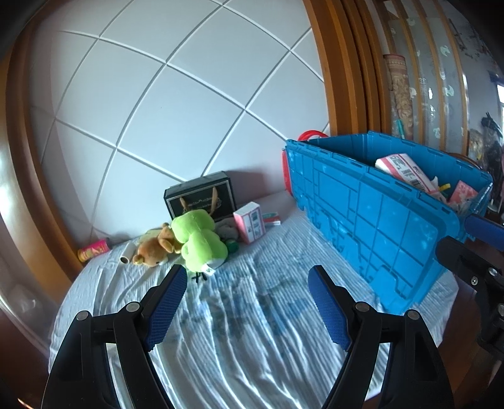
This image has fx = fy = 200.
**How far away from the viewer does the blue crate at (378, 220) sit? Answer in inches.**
~10.9in

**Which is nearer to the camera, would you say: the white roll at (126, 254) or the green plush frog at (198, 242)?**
the green plush frog

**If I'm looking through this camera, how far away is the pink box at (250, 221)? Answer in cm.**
~63.8cm

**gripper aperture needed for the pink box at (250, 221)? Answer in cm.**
~9.2cm

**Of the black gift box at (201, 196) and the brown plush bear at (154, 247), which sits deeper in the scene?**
the black gift box

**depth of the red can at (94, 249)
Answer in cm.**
~72.2cm

